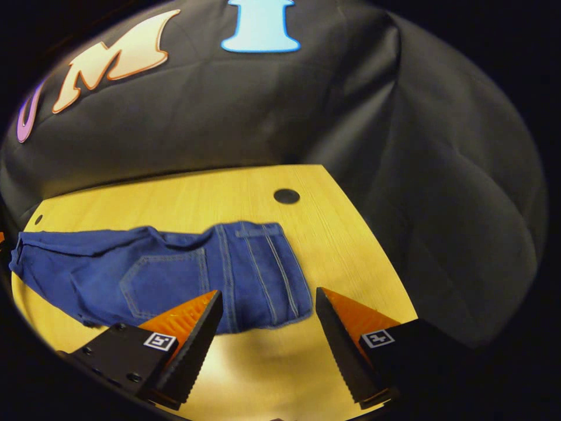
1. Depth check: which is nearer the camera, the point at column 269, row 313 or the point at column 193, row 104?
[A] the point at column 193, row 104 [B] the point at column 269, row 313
[B] the point at column 269, row 313
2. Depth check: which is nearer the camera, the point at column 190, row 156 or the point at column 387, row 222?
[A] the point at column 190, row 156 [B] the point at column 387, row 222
[A] the point at column 190, row 156
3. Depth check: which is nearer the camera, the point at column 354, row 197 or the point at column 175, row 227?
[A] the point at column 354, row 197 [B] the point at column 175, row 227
[B] the point at column 175, row 227
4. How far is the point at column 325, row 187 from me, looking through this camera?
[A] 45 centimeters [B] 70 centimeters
[A] 45 centimeters
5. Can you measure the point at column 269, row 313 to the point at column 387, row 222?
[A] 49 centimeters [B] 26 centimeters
[A] 49 centimeters
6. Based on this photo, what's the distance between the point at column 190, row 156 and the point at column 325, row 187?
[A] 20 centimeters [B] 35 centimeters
[B] 35 centimeters
